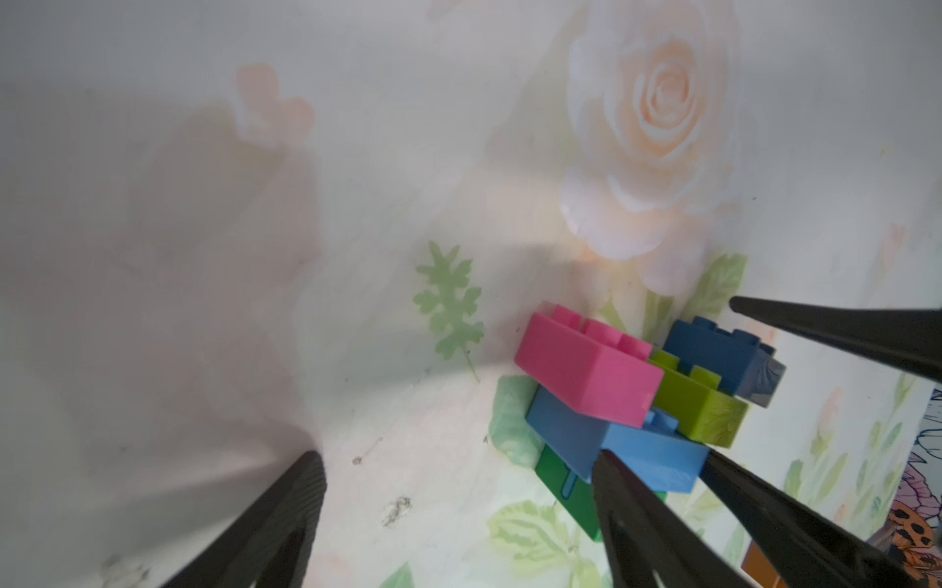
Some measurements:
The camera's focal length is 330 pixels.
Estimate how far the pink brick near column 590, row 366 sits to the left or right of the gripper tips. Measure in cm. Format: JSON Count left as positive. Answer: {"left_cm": -3.9}
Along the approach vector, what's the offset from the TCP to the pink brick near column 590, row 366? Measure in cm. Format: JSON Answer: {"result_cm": 1.5}
